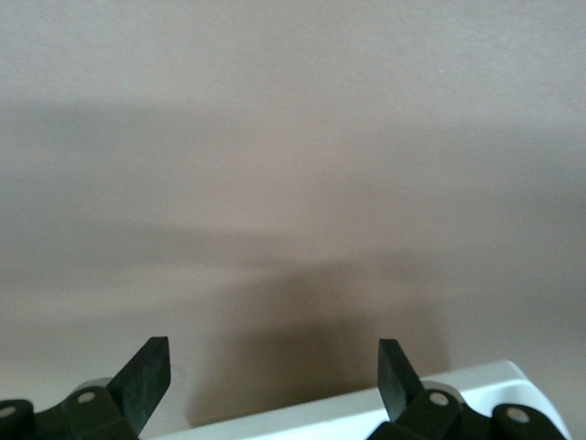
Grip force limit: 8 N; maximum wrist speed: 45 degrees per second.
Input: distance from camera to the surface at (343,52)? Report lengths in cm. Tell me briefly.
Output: Measured from the camera, the surface at (343,52) is 23.5cm away.
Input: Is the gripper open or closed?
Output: The gripper is open, with a wide gap between its two fingers.
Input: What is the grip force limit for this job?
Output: The grip force limit is 8 N.
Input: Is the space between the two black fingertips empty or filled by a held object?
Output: Empty, nothing held
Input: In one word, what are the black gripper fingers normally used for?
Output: Grasping
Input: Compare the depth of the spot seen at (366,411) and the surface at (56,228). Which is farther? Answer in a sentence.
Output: Ranking the spot seen at (366,411) and the surface at (56,228) by depth, the farther comes out as the surface at (56,228).
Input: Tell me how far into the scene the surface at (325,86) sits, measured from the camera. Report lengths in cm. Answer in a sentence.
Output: The estimated depth of the surface at (325,86) from the camera is 24.3cm.
